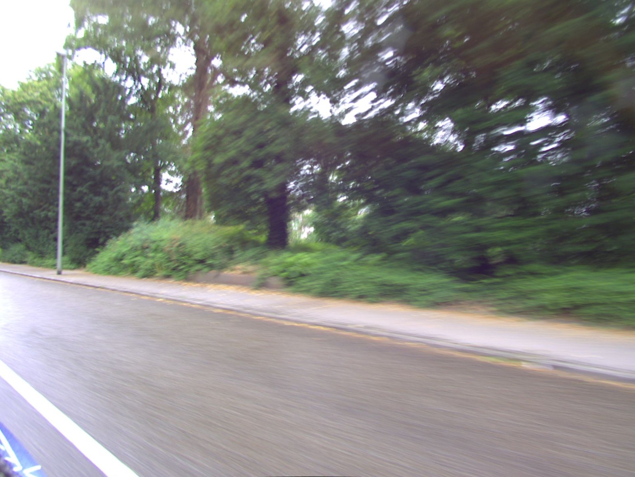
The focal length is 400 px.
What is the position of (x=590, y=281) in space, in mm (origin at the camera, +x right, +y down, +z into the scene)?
(4388, 666, 6414)

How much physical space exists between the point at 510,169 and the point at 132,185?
1915 cm

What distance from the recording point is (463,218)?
9.18 meters

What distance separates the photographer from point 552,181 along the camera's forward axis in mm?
6685

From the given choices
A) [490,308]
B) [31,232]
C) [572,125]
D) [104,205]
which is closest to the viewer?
[572,125]

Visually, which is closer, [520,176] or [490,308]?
[520,176]

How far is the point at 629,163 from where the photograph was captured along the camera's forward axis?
6155 mm

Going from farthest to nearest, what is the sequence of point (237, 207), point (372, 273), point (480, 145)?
point (237, 207)
point (372, 273)
point (480, 145)

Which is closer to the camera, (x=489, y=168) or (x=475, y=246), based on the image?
(x=489, y=168)

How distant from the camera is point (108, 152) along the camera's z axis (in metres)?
19.6

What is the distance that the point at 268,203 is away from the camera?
44.6ft

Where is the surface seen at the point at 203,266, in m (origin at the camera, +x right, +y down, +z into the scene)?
(-4.03, 0.96, 14.00)

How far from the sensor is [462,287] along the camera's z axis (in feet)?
26.4

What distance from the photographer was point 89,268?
19675 millimetres

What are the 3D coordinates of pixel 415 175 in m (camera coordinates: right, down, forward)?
(2.00, -1.24, 8.13)

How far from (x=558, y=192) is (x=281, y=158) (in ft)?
25.0

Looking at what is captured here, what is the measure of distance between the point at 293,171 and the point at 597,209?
850 centimetres

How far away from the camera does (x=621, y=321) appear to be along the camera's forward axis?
20.1ft

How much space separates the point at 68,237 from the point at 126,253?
7.16m

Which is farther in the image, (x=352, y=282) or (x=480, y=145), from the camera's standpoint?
(x=352, y=282)

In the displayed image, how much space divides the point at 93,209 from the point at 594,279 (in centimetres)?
2131

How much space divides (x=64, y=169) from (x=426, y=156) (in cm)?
1905

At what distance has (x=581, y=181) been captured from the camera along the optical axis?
6.45 metres
